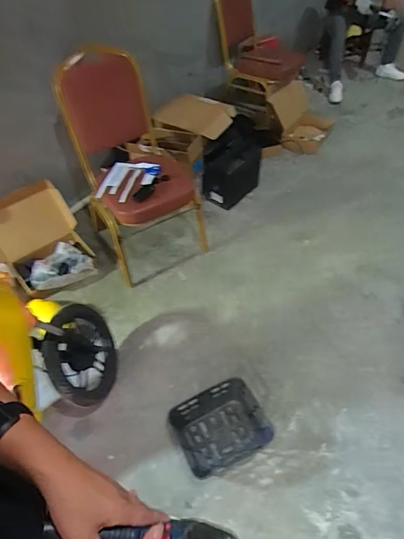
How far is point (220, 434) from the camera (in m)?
1.284
